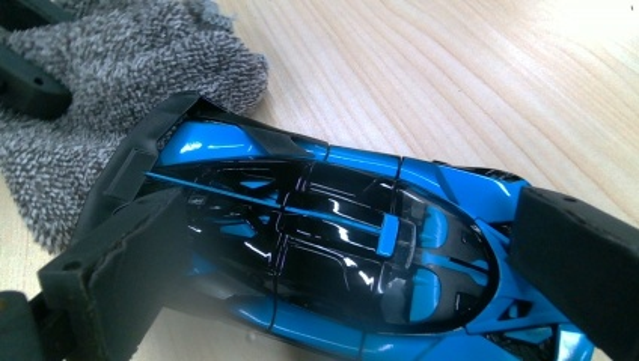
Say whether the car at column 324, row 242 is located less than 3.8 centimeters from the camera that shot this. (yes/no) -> No.
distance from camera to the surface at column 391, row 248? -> 8.4 centimeters.
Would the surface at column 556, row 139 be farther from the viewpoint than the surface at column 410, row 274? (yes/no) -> Yes.
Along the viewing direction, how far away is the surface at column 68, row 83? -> 12.6 centimeters.
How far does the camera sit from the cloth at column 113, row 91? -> 12.2 centimeters.
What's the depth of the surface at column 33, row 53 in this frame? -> 12.6 centimeters.
